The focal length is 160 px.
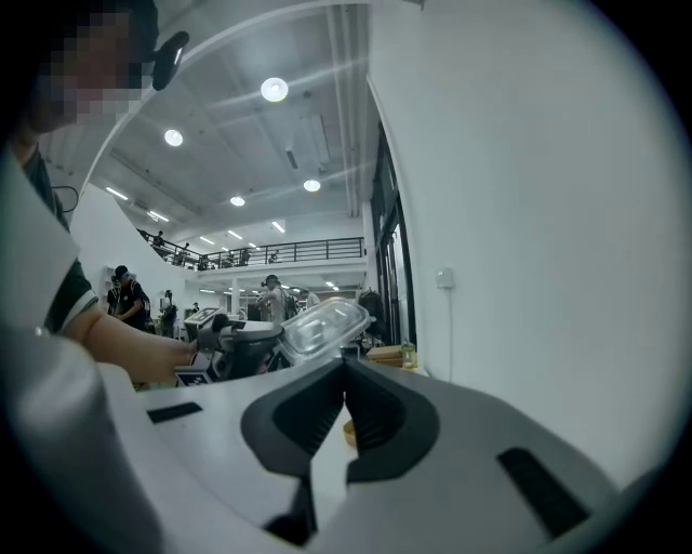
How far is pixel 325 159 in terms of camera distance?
4.02 metres

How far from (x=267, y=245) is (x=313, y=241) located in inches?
76.22

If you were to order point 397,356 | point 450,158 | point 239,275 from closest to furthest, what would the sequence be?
point 450,158, point 397,356, point 239,275

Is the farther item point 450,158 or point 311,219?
point 311,219

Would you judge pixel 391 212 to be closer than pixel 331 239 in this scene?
Yes

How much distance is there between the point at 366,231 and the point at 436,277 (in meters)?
4.53

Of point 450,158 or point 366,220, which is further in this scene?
point 366,220

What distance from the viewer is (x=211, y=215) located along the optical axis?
226.47 inches

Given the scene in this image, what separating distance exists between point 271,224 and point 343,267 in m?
3.49

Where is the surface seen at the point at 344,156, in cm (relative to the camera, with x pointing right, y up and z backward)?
(-9.2, 299.6, -346.4)

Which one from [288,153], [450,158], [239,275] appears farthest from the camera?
[239,275]

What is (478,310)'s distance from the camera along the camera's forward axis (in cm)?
51.3

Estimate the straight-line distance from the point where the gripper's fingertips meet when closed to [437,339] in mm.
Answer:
940

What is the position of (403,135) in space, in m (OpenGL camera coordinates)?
(0.433, 1.110, -0.996)

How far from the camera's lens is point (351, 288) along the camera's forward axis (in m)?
6.32

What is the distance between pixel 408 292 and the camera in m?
2.04

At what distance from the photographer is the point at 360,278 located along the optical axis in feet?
20.21

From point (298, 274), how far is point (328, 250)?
1402 mm

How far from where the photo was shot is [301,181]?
4793mm

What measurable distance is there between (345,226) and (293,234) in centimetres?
206.8

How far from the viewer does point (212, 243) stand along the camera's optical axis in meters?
6.14

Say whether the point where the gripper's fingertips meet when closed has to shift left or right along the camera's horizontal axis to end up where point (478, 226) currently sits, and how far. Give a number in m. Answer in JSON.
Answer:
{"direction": "right", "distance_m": 0.472}

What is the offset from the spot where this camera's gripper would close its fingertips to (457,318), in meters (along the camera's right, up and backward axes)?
(0.505, -0.129, -0.544)

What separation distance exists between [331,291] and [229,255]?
464.4cm

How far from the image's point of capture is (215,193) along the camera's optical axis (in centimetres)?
472.3

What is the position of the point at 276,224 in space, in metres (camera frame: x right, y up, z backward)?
(-2.905, 2.185, -6.124)

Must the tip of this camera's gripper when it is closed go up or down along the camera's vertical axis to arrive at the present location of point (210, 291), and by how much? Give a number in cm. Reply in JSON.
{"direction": "down", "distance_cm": 54.6}
